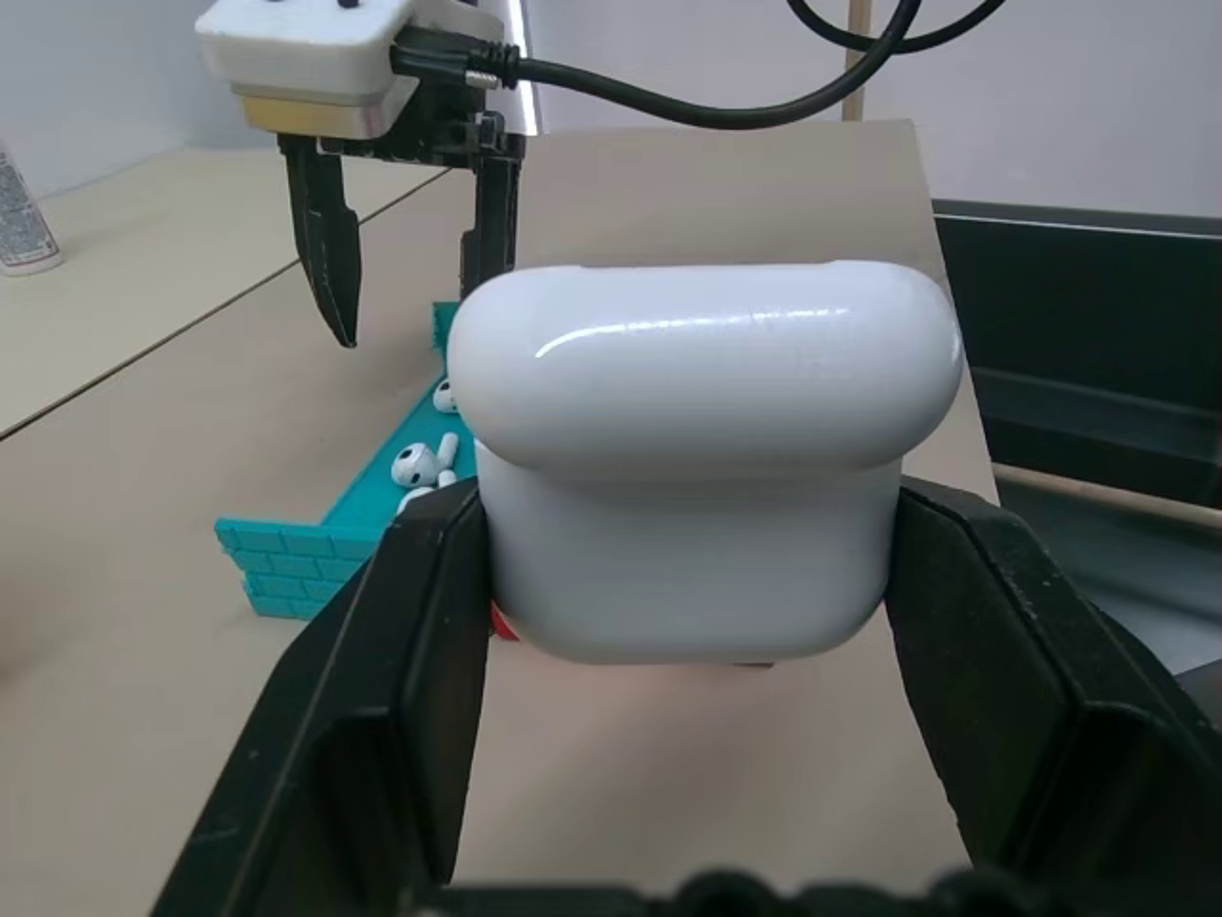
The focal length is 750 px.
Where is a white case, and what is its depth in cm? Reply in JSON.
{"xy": [711, 459], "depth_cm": 7.2}
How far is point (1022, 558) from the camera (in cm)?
7.1
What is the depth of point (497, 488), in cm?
8.5
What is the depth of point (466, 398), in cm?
7.2
